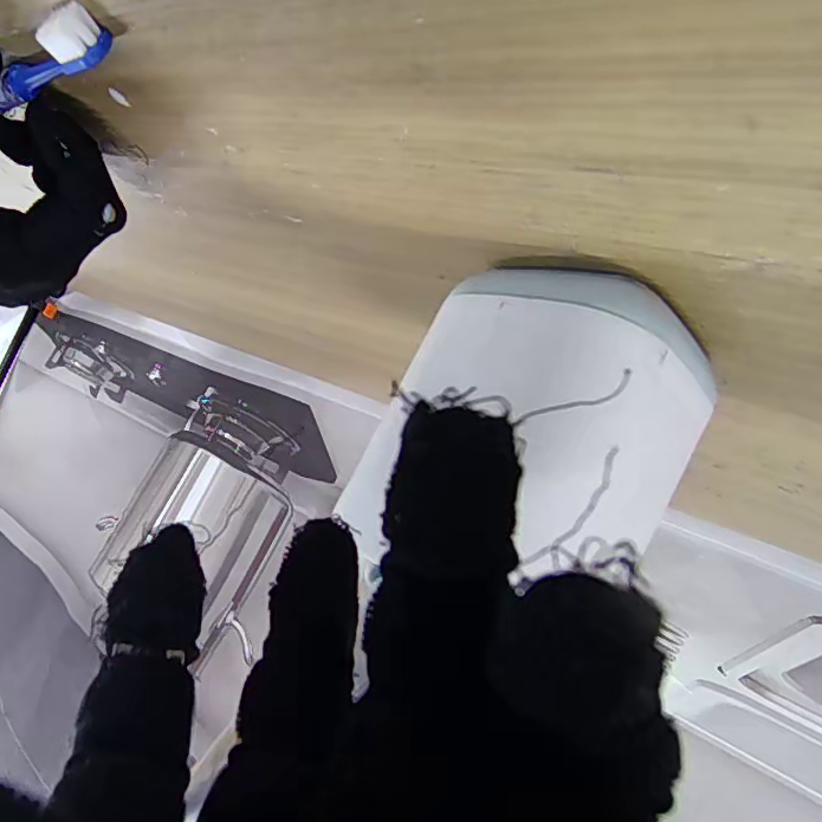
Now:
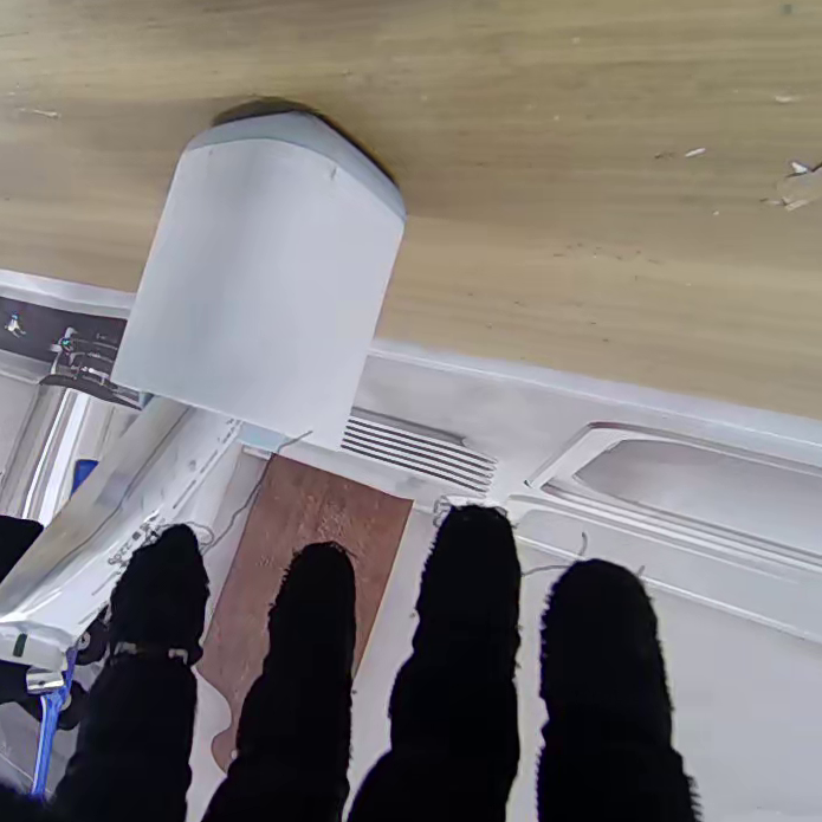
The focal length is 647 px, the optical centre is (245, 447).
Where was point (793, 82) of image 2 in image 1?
out of view
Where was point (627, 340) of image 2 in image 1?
out of view
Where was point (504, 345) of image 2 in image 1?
[725, 513]
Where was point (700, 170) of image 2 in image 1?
out of view
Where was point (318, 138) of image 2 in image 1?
[649, 313]
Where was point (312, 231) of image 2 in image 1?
[627, 420]
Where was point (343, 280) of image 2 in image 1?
[647, 479]
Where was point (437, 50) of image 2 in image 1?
out of view
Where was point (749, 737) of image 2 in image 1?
out of view
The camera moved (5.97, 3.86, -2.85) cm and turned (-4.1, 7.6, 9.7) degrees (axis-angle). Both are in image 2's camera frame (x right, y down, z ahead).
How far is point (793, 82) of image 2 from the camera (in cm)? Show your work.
Same point in image 1: out of view, so can't triangulate
Estimated depth ≈ 15.3 cm
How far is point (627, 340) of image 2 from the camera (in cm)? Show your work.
Same point in image 1: out of view, so can't triangulate
Estimated depth ≈ 38.4 cm
